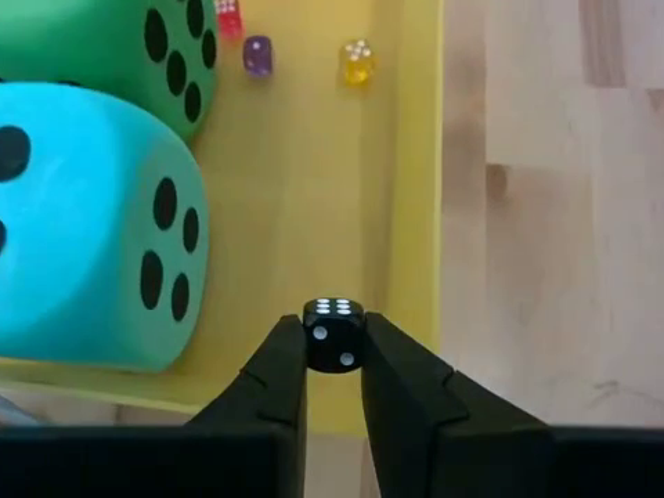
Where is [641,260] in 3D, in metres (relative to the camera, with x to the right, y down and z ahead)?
(0.120, 0.005, 0.185)

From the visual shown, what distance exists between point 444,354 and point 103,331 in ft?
0.396

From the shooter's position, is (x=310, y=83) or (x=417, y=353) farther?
(x=310, y=83)

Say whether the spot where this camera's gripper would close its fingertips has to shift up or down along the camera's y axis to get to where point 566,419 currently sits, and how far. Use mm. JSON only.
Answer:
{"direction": "down", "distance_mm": 41}

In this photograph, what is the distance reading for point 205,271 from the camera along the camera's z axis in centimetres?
16.7

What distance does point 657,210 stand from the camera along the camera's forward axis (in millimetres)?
192

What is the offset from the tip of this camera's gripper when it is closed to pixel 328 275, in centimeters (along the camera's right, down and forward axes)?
(-0.3, -0.9, 7.4)

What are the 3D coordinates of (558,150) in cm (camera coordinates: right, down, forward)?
(9.7, -4.3, 20.1)

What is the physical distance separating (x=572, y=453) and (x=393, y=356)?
46 millimetres

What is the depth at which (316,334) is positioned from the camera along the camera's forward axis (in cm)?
9.3

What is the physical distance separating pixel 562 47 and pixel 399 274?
13.8 centimetres

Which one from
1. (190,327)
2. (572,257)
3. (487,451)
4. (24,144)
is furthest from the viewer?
(572,257)

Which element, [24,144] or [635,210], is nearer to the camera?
[24,144]

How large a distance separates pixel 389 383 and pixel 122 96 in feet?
0.432

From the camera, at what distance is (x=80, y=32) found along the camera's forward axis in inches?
5.16

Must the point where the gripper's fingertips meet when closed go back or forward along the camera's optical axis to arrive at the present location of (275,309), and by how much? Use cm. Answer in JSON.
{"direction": "forward", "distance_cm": 6.9}

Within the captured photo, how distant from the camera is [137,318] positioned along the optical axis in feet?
0.387

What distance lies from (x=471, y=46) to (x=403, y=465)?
205 mm

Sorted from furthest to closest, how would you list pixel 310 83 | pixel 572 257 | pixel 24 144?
pixel 310 83
pixel 572 257
pixel 24 144

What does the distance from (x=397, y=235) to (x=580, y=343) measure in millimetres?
79

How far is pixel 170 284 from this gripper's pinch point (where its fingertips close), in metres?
0.060

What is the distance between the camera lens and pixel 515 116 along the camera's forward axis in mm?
207

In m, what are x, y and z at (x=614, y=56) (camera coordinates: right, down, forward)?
(0.130, -0.089, 0.217)

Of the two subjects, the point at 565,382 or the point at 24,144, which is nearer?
the point at 24,144

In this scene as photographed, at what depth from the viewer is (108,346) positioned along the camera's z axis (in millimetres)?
113

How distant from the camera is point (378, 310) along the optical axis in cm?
17.8

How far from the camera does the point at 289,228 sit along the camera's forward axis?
0.190 metres
